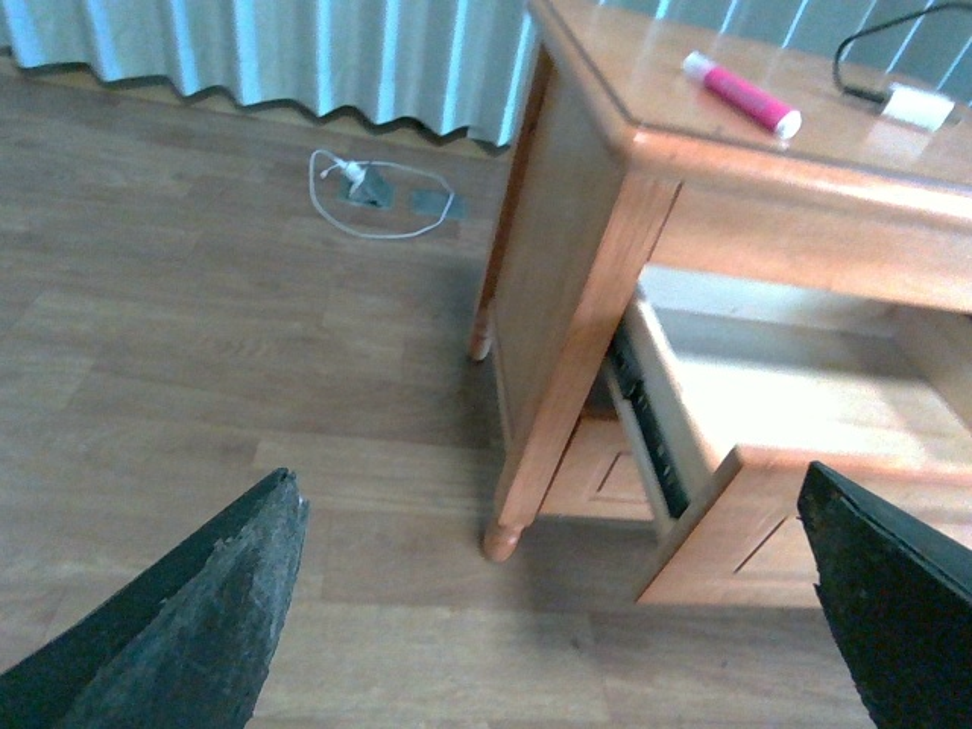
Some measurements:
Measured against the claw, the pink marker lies right.
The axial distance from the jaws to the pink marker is 332 mm.
